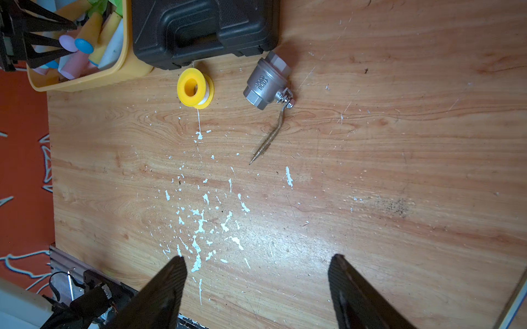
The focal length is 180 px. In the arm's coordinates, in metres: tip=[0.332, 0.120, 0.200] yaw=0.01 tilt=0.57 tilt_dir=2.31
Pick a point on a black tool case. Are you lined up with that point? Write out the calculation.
Black tool case: pixel (184, 31)
Going straight down, the gripper lands at: (309, 192)
Error right in the image ≈ -0.190 m
Error up in the image ≈ 0.228 m
Image right, in the arm's axes = (cos(yaw), sin(yaw)) = (cos(0.01), sin(0.01)) = (1.000, 0.010)
Image up, in the arm's axes = (-sin(yaw), cos(yaw)) = (-0.010, 1.000)
Move = error right × image right + error up × image up = -0.190 × (1.000, 0.010) + 0.228 × (-0.010, 1.000) = (-0.192, 0.226) m
New position = tip + move = (0.332, 0.120) + (-0.192, 0.226) = (0.140, 0.346) m
Distance to move = √((-0.192)² + 0.226²) = 0.297 m
Lined up (within 0.02 m)? 0.297 ≥ 0.02, so no
